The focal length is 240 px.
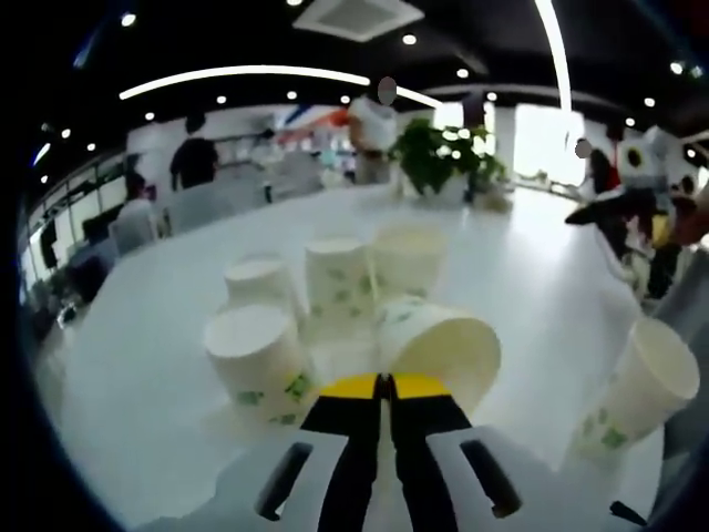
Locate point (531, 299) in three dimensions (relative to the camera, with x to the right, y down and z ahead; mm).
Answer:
(205, 37, 266)

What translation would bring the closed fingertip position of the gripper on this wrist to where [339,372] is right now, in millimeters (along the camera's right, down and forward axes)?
(-29, 34, 59)

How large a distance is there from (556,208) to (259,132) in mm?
5137

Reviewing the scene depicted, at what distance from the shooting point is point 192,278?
343 mm

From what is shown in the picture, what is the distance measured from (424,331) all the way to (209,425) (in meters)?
0.182

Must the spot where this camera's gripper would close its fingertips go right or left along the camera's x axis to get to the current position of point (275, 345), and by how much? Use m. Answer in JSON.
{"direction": "left", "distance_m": 0.048}

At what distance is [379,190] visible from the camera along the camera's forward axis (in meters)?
1.169

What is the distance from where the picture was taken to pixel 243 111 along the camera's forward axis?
3362 millimetres

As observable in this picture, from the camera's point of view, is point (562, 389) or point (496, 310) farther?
point (496, 310)

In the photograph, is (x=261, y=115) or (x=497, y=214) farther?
(x=261, y=115)

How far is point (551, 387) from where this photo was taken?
0.146 meters

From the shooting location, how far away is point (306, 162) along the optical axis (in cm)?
219.9

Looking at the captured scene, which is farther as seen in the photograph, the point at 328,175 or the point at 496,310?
the point at 328,175

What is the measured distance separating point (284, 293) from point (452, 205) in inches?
28.35

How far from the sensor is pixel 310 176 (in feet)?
7.262

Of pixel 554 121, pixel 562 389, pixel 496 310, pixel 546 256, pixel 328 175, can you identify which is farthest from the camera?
pixel 554 121

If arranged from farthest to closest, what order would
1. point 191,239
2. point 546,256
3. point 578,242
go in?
1. point 191,239
2. point 578,242
3. point 546,256

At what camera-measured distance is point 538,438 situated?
0.357ft

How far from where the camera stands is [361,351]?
0.207 meters

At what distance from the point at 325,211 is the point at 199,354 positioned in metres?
0.634

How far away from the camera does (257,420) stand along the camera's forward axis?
11.4cm

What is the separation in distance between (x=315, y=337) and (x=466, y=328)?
0.511 feet

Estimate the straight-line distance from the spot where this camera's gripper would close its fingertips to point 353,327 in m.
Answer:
0.103

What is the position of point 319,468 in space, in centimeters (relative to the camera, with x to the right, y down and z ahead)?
(-1.6, 5.3, 4.6)

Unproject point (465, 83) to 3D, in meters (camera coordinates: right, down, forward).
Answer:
(1.769, -3.785, 3.364)

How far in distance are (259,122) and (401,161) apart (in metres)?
4.768

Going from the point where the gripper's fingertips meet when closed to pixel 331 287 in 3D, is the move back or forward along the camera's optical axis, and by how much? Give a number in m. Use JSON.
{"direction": "forward", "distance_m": 0.077}
